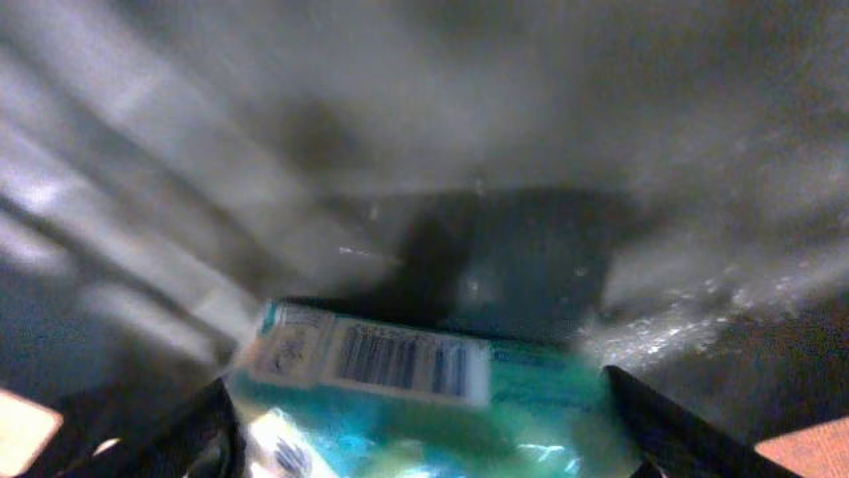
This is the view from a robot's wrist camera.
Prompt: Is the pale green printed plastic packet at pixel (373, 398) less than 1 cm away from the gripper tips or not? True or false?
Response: False.

